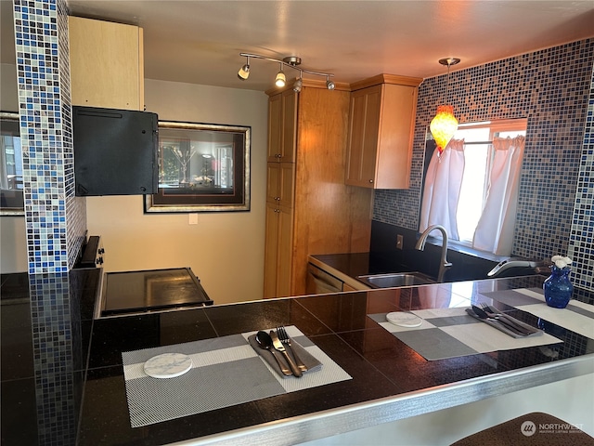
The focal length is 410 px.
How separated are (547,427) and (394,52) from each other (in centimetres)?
201

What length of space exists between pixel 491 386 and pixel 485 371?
0.04 m

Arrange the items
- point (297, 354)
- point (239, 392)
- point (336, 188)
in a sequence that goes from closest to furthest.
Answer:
1. point (239, 392)
2. point (297, 354)
3. point (336, 188)

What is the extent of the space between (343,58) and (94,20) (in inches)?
55.5

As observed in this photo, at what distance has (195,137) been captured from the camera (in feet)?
12.5

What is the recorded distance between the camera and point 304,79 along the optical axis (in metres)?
3.21

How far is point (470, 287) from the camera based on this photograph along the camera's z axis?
1.98 meters

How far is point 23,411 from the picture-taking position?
88 cm

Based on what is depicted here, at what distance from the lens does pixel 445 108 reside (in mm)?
2338

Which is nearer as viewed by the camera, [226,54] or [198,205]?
[226,54]

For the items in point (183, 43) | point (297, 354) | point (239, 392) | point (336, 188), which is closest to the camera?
point (239, 392)

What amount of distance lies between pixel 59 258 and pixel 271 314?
1.02 meters

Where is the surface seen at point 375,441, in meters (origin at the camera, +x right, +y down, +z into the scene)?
(0.27, 0.74, 1.38)

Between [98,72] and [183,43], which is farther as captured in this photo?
[183,43]

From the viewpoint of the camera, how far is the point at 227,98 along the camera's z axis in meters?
3.86

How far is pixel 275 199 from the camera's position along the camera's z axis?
12.6 ft

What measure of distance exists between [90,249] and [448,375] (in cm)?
220

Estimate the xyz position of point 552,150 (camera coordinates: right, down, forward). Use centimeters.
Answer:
(139, -39, 221)

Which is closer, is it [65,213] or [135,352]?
[135,352]

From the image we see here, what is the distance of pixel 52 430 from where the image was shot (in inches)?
32.6

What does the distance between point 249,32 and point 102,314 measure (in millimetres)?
1573

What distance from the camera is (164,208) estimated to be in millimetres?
3756

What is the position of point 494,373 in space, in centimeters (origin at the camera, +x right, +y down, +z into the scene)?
(56, 43, 115)
